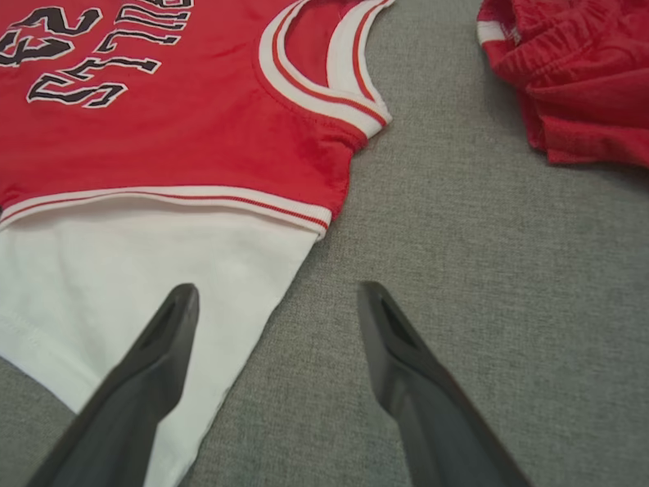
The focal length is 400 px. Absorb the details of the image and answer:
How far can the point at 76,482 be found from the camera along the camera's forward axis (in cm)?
5.3

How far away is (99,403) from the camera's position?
65mm

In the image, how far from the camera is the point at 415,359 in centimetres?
8.4

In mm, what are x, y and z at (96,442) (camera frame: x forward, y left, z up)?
(58, 37, -32)

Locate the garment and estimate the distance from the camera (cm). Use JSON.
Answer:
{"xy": [108, 132], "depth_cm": 21.2}

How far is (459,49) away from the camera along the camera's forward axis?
0.252m

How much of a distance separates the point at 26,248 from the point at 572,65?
0.844ft

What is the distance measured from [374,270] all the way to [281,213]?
0.047 metres

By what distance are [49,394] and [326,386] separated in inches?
4.35

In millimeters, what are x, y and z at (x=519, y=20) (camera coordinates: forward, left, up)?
(218, -97, 112)

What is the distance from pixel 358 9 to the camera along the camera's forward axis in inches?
10.75

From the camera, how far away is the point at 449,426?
0.072 meters

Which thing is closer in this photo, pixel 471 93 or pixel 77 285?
pixel 77 285

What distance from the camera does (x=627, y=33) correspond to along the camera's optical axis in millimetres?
202

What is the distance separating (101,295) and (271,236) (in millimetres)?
79

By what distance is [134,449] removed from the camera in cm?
6.5

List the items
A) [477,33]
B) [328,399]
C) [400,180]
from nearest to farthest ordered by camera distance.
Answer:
[328,399], [400,180], [477,33]

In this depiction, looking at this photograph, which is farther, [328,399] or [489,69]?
[489,69]
